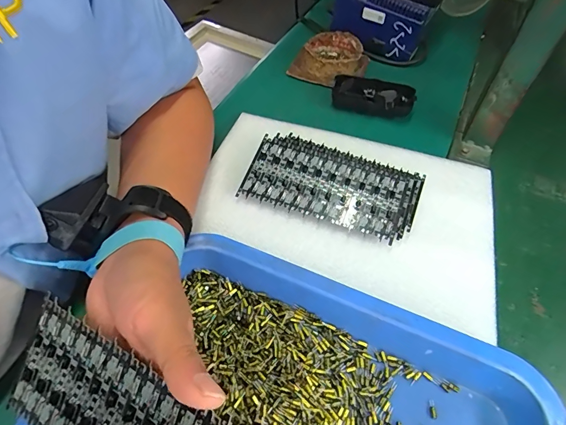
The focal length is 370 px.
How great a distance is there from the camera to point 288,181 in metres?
0.386

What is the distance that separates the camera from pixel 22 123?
0.782 feet

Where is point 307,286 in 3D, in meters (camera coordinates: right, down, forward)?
(0.021, 0.063, 0.307)

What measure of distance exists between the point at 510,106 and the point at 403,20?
214 mm

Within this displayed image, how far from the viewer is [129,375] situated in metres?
0.217

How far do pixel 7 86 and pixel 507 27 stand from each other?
0.672 metres

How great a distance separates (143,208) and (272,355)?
15.5 cm

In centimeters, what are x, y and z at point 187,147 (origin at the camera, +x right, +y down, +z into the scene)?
(-9.5, -6.5, 37.0)

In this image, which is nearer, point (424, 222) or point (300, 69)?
point (424, 222)

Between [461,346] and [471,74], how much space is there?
0.454 m

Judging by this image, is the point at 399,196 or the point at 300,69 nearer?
the point at 399,196

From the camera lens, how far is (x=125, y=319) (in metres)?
0.212

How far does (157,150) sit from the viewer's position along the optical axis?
0.354 m

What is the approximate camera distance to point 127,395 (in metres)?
0.215

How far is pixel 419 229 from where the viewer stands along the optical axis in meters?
0.369

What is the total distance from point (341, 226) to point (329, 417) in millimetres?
167

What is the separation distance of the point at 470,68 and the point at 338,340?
1.570 ft

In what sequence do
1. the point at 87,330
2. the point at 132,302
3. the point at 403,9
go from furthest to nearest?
the point at 403,9, the point at 87,330, the point at 132,302

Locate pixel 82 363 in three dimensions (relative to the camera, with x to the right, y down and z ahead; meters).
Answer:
(-0.124, 0.094, 0.235)

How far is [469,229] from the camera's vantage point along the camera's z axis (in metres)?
0.376

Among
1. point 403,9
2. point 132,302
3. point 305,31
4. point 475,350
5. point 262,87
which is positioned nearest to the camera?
point 132,302

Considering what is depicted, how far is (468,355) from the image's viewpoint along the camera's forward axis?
0.271 m

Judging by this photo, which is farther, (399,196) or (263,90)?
(263,90)
